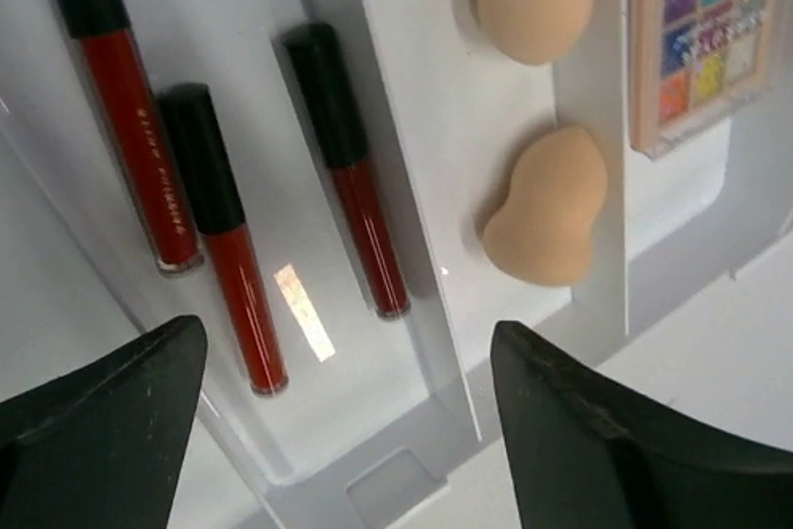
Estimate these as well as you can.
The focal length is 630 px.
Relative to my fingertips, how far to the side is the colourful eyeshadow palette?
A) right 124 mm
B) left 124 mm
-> A
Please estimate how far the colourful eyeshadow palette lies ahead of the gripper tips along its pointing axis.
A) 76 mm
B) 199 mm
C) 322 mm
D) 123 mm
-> D
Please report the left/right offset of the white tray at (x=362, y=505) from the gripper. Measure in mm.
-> Right 2 mm
